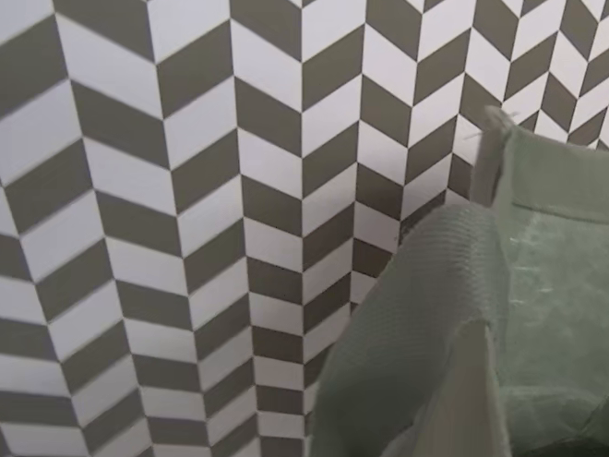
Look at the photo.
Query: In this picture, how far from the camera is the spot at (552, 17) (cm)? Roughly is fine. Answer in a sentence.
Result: In camera coordinates, the spot at (552, 17) has a depth of 29 centimeters.
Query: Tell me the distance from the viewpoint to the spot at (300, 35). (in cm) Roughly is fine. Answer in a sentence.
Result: The estimated depth of the spot at (300, 35) from the camera is 27 centimeters.
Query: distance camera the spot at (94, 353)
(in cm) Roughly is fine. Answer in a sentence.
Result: The z-distance from the camera to the spot at (94, 353) is 32 centimeters.
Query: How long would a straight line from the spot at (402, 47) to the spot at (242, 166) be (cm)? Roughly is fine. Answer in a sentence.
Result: The vector from the spot at (402, 47) to the spot at (242, 166) has a length of 8 centimeters.
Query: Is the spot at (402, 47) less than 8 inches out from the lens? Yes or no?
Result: no
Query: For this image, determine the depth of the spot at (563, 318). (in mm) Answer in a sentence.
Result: From the viewpoint of this photo, the spot at (563, 318) is 245 millimeters away.
